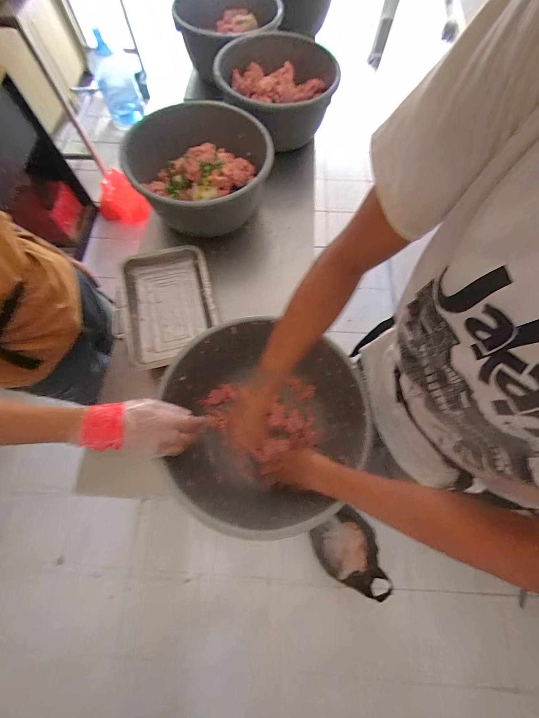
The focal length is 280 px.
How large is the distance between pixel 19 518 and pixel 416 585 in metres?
1.81

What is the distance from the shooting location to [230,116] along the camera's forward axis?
743 mm

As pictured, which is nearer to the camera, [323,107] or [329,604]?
[323,107]

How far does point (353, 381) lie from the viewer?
24.45 inches

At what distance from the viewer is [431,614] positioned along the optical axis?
116.0cm

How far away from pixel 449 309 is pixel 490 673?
1651 mm

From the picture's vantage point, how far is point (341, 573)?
1.08 m

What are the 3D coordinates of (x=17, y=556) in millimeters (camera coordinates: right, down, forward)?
(-1137, 891, 1263)

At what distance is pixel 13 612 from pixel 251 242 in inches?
70.97

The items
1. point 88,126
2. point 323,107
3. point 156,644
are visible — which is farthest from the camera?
point 88,126

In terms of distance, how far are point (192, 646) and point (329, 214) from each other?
97.13 inches

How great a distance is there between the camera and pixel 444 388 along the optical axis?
1.004 feet

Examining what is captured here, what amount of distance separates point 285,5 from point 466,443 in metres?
1.63

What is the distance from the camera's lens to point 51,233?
1.53 meters

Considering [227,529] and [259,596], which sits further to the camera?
[259,596]

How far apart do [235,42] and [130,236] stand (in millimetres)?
1289

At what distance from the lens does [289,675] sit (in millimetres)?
1131

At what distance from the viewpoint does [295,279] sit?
36.55 inches

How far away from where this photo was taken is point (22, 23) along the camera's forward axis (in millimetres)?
1129

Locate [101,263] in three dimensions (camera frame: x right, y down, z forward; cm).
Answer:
(-110.0, -62.5, 183.7)

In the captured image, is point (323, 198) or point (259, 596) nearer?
point (259, 596)

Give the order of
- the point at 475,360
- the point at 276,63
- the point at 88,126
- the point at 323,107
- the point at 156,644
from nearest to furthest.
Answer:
the point at 475,360 → the point at 323,107 → the point at 276,63 → the point at 156,644 → the point at 88,126

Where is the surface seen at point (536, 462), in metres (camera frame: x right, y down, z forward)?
(0.237, 0.092, 0.249)
